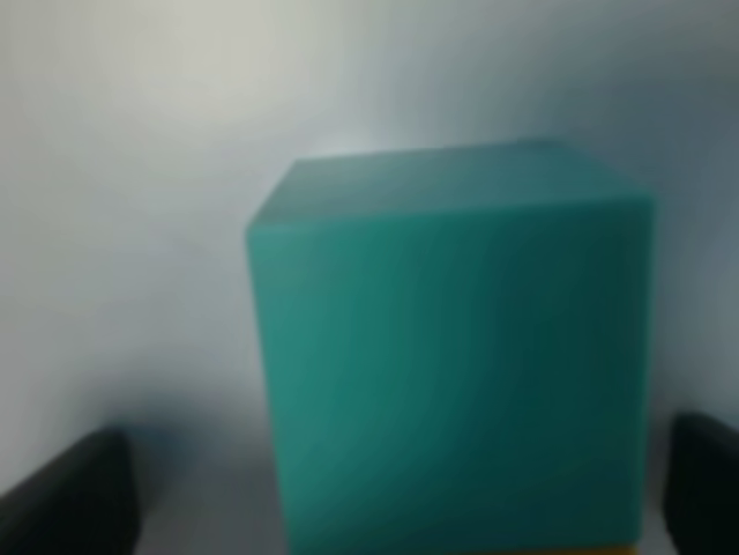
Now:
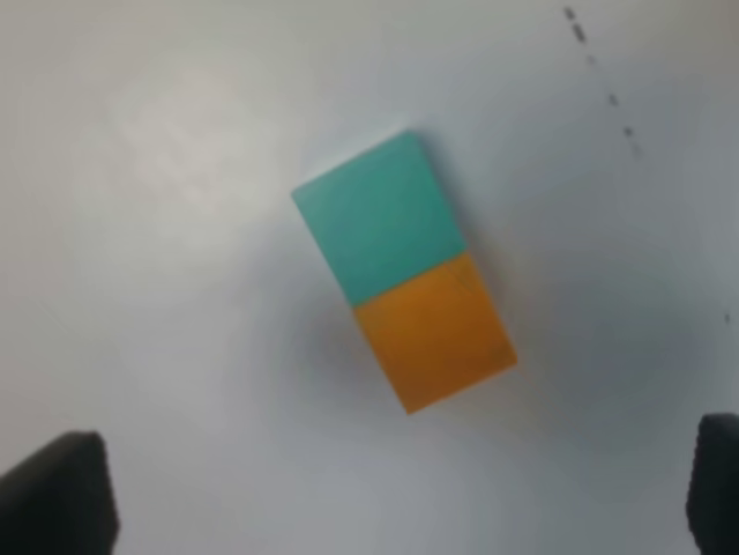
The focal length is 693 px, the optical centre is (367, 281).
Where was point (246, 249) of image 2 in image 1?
[146, 241]
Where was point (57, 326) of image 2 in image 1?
out of view
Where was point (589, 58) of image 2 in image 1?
out of view
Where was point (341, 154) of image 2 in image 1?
[439, 121]
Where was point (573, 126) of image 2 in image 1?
out of view
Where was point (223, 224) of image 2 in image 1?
[111, 168]
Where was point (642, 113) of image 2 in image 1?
out of view
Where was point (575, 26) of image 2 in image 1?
out of view
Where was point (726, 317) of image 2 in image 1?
out of view
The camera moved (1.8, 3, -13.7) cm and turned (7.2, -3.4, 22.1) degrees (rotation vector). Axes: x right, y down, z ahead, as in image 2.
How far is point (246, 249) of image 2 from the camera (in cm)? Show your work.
In image 1: (146, 241)
Lens distortion: small
With the camera's turn undone = (146, 241) rotated by (-7.2, 3.4, -22.1) degrees = (206, 404)
Shift in y = 404 - 249 = 155 px
Pixels from centre = 404 - 281 = 123 px
Depth = (focal length * move down - pixels from centre * move ahead) / shift = (693 * 3 - 123 * (-13.7)) / 155 = (2079 - (-1685.1)) / 155 = 3764.1 / 155 = 24.3 cm
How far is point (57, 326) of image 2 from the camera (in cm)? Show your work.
In image 1: out of view, so can't triangulate
Estimated depth ≈ 24.3 cm
